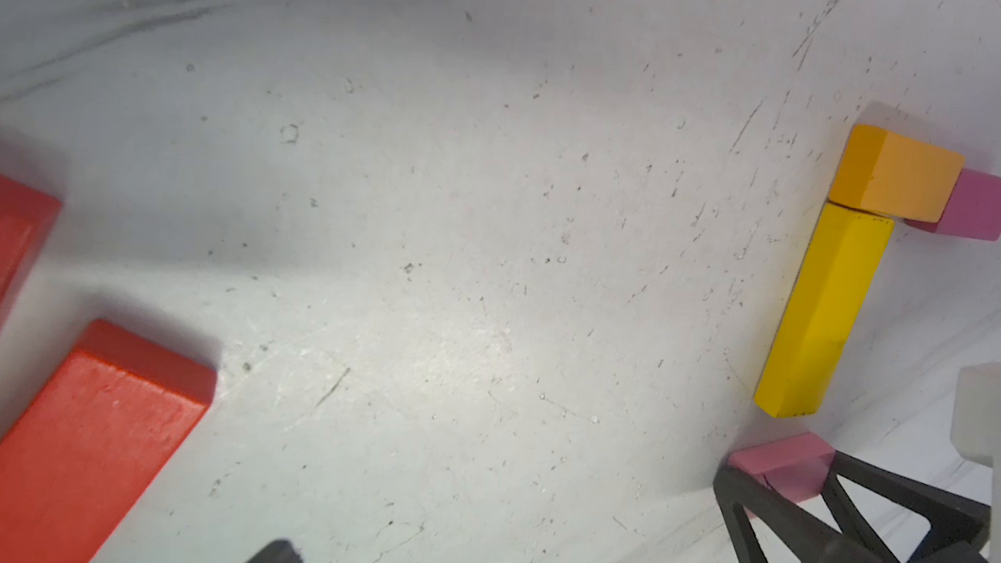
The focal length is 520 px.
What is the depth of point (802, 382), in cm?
23.2
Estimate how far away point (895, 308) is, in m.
0.274
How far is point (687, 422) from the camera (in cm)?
22.9
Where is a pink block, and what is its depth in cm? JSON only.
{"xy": [978, 209], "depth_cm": 24.5}
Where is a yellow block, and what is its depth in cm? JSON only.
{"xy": [849, 241], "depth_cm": 21.0}
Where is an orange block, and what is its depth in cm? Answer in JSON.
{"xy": [122, 403], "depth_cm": 11.5}
